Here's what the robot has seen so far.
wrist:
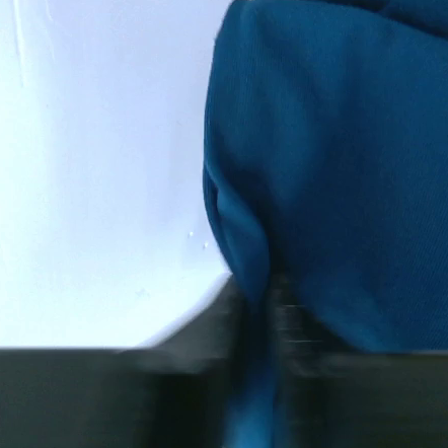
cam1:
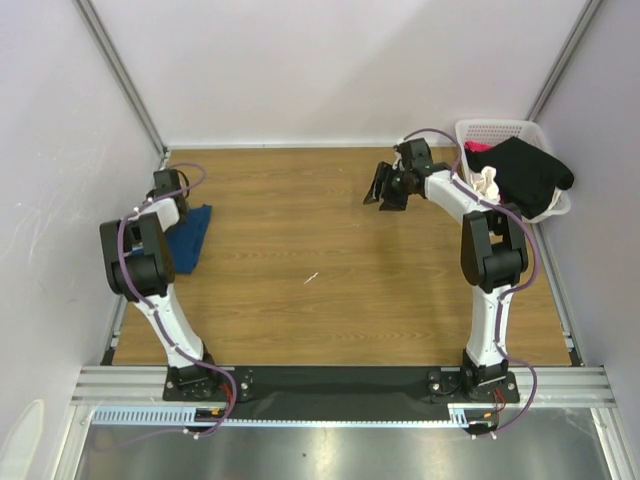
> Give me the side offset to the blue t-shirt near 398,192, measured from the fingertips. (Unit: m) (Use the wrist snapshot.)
right 0.048 metres
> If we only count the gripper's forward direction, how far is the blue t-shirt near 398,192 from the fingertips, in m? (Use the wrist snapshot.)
0.011 metres
